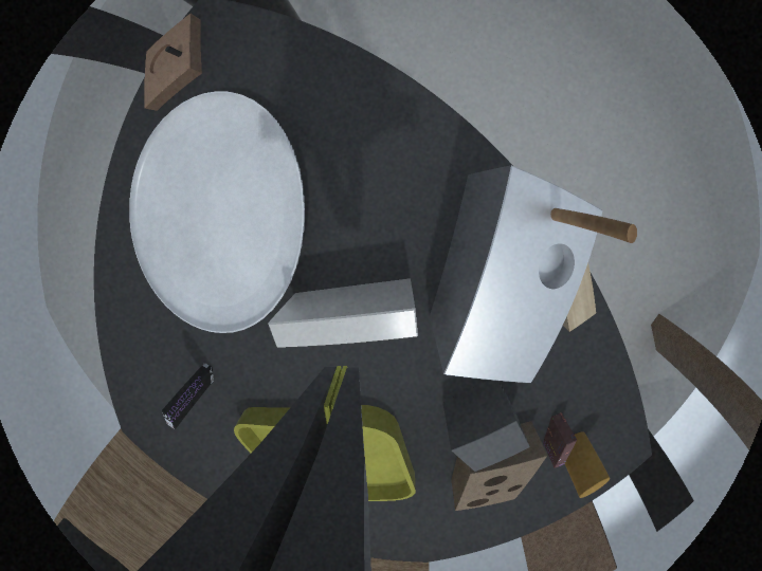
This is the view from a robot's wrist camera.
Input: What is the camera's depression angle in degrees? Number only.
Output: 69
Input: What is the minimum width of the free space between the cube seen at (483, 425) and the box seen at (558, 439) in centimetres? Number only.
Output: 6.9
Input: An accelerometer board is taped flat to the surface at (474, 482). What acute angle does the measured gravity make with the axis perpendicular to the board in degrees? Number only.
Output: 1
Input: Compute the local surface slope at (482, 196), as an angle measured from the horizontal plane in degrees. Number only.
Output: 90
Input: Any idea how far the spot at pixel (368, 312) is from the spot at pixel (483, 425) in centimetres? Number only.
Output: 12.2
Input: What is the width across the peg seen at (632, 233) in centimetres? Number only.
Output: 0.5
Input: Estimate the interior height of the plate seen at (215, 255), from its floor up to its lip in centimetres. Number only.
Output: 1.1
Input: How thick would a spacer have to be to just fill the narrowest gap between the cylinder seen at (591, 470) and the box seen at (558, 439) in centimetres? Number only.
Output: 3.5
